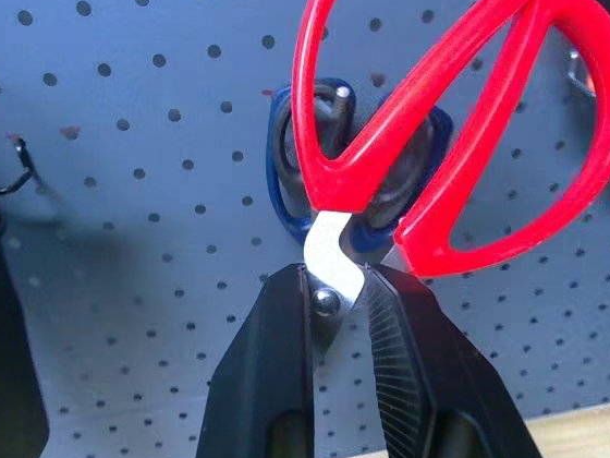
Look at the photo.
The distance between the lens and point 232,161 is 21.5cm.
Looking through the camera, point 114,335 is about 26.4cm away.
The image puts point 537,12 at a depth of 8.1cm.
